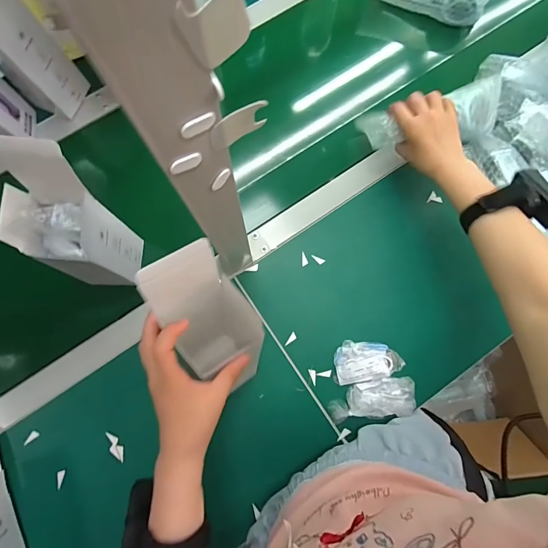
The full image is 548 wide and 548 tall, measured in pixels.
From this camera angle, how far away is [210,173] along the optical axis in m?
0.214

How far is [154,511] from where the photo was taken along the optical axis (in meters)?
0.331

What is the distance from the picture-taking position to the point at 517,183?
38.8 centimetres

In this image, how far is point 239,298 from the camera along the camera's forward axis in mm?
529

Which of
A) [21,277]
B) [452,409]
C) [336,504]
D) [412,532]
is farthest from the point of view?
[452,409]

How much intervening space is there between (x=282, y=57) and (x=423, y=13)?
36.1 cm

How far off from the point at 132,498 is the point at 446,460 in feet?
1.101

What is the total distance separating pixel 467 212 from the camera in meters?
0.417

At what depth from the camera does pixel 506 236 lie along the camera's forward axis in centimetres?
37.9

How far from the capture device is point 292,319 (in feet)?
1.728

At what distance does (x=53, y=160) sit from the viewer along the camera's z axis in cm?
35.2

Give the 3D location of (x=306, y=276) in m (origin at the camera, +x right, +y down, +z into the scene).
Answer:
(0.049, 0.002, 0.537)

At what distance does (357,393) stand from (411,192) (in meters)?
0.322

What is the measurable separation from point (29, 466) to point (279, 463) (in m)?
0.336

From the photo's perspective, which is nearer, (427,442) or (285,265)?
(427,442)

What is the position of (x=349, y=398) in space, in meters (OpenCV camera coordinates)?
(0.103, 0.168, 0.502)

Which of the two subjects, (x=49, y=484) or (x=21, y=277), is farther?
(x=21, y=277)

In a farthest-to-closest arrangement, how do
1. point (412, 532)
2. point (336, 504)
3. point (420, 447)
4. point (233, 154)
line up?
point (233, 154)
point (420, 447)
point (336, 504)
point (412, 532)

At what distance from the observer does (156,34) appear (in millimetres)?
105

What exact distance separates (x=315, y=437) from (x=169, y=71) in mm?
495

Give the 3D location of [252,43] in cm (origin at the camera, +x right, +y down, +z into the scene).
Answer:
(-4.7, -50.4, 74.9)

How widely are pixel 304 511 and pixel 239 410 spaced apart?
170mm

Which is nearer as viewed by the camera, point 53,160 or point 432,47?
point 53,160
